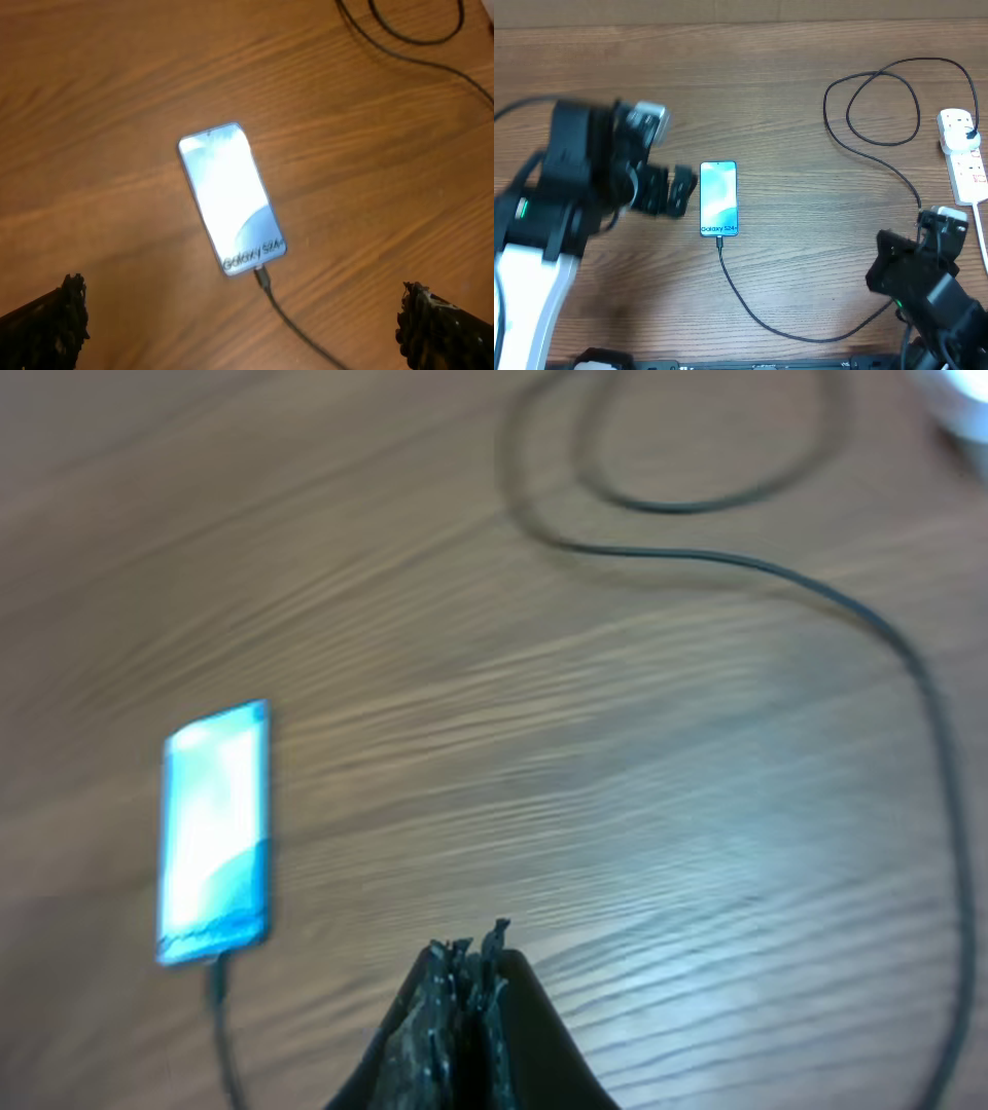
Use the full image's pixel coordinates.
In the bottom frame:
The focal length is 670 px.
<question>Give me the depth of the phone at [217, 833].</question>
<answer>41.7 centimetres</answer>
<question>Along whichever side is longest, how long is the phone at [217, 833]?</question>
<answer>15.9 centimetres</answer>
